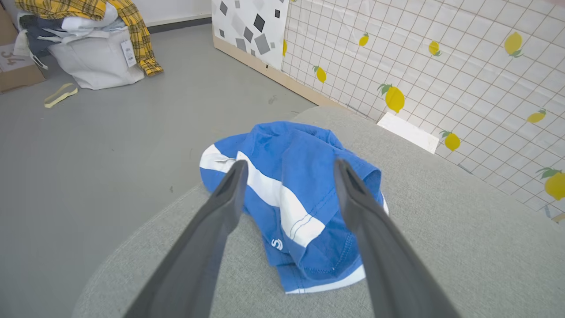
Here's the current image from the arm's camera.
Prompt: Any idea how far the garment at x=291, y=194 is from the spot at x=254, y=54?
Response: Roughly 114.6 centimetres.

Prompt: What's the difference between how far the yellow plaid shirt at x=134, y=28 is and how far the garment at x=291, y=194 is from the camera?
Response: Roughly 72.7 centimetres.

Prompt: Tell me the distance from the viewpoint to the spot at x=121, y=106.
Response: Roughly 92.7 centimetres.

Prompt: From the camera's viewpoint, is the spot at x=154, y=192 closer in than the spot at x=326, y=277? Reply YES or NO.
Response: NO.

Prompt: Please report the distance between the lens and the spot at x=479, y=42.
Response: Roughly 60.0 centimetres.

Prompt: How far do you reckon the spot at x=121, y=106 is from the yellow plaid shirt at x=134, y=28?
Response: Roughly 35.5 centimetres.

